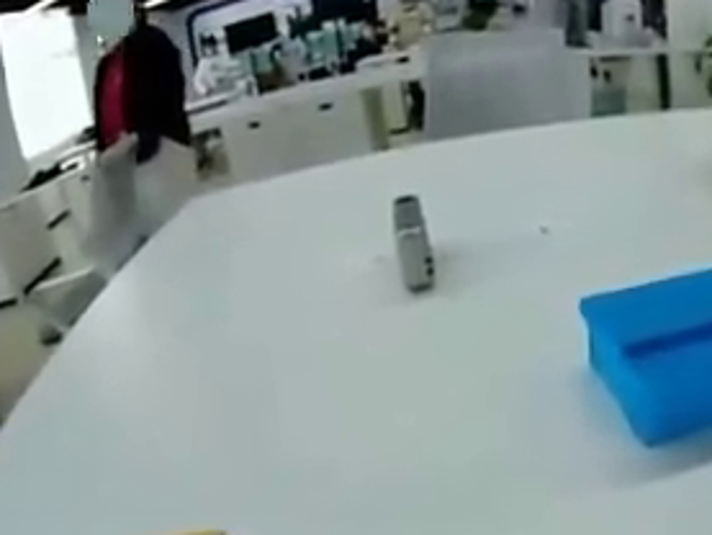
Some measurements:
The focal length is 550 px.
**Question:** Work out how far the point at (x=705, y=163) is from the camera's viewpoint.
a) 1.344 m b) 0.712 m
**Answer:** b) 0.712 m

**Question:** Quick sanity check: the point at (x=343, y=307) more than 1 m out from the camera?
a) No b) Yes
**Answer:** a) No

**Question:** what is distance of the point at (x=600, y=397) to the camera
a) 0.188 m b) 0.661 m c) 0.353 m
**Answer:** c) 0.353 m

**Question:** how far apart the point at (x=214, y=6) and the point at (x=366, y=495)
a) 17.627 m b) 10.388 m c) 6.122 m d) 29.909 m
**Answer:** c) 6.122 m

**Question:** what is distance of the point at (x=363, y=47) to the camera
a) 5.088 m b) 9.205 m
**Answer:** a) 5.088 m

